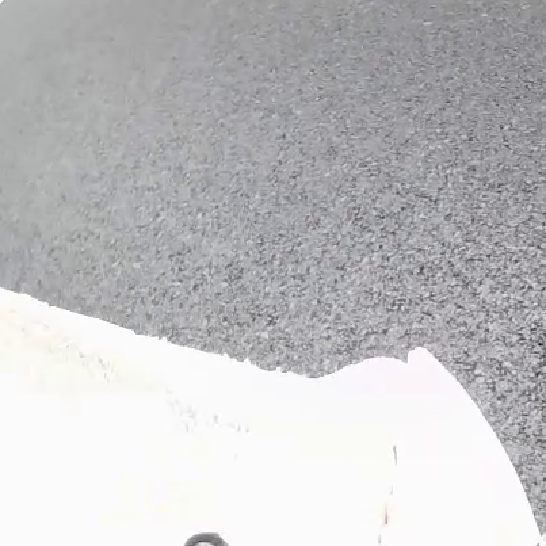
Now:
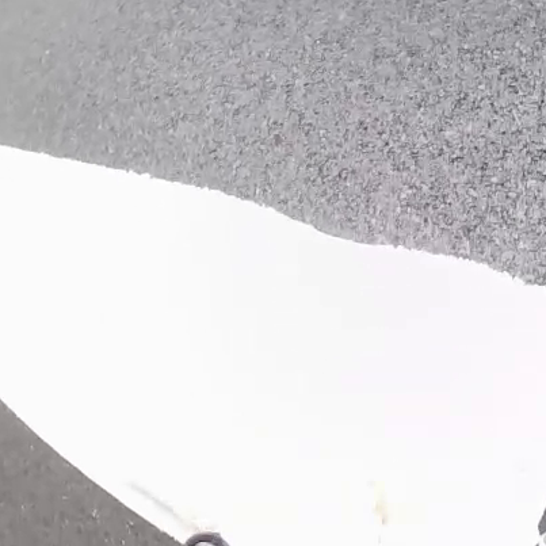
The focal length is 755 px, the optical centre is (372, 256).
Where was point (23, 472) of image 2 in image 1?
out of view
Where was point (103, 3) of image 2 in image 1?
out of view
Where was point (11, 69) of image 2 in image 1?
out of view
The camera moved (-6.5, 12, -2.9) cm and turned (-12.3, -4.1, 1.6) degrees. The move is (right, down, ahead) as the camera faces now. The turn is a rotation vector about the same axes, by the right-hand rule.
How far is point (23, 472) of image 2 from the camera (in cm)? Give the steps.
Match in image 1: out of view, so can't triangulate
Depth by eye ≈ 25.6 cm
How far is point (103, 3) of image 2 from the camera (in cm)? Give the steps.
Match in image 1: out of view, so can't triangulate
Depth by eye ≈ 38.1 cm
